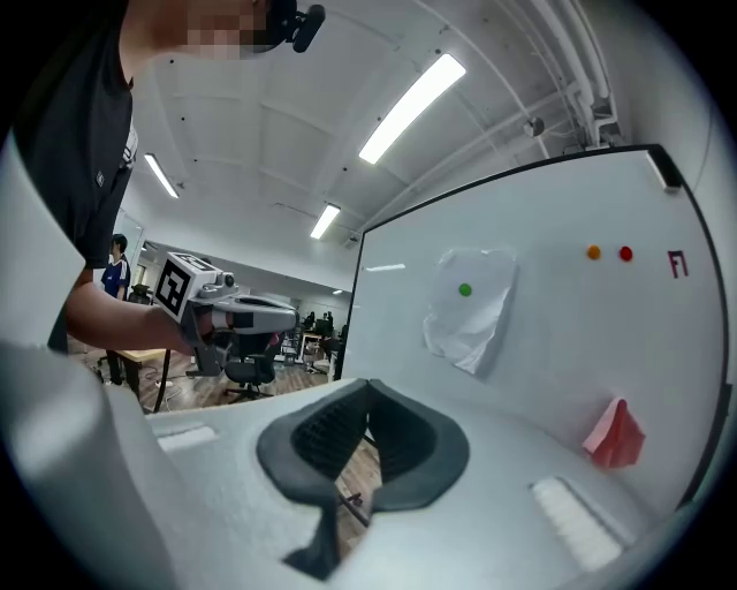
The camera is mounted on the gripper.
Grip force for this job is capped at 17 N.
Prompt: Which of these two is further from the camera: the spot at (327, 187), the point located at (471, 309)?
Response: Of the spot at (327, 187) and the point located at (471, 309), the more remote from the camera is the spot at (327, 187).

Prompt: Estimate depth: the spot at (299, 380).
Response: Along the camera's viewing axis, the spot at (299, 380) is 9.6 ft out.

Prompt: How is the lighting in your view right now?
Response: The room is brightly lit by long ceiling lights.

Prompt: I need to know which is nearer the camera, the spot at (250, 348) or the spot at (492, 261).
Response: Of the spot at (250, 348) and the spot at (492, 261), the lower depth value goes to the spot at (250, 348).

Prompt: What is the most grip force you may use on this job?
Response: 17 N

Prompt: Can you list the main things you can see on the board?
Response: White sheet, round coloured magnets, pinkish-red cloth-like piece, dark red mark

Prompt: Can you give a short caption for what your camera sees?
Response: A gripper faces a whiteboard in a workspace while a person at the left holds another gripper-like device.

Prompt: need distance the point located at (471, 309) to the spot at (492, 261)
Response: Going straight from the point located at (471, 309) to the spot at (492, 261) covers 0.4 ft.

